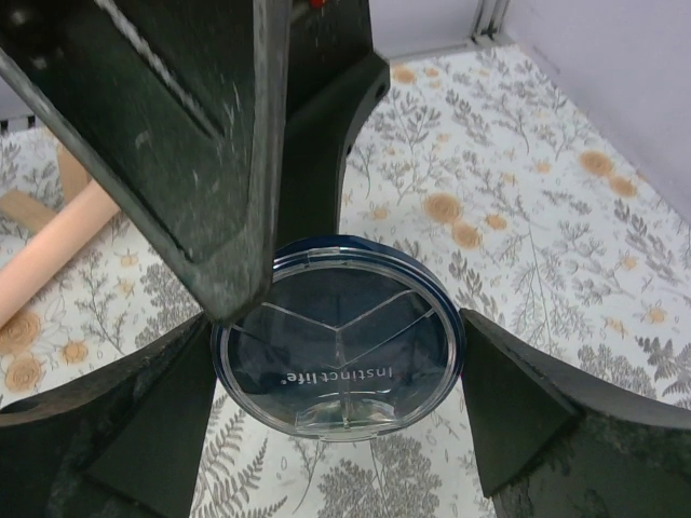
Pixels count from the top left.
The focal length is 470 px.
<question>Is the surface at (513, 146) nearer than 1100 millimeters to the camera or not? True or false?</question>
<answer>True</answer>
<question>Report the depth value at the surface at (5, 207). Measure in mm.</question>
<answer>Around 437 millimeters</answer>
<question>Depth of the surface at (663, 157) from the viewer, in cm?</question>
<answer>Around 51.6 centimeters</answer>
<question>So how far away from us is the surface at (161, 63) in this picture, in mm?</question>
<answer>Around 92 millimeters</answer>
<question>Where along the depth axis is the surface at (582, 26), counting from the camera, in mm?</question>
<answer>Around 571 millimeters</answer>
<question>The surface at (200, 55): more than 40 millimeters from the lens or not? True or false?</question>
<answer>True</answer>
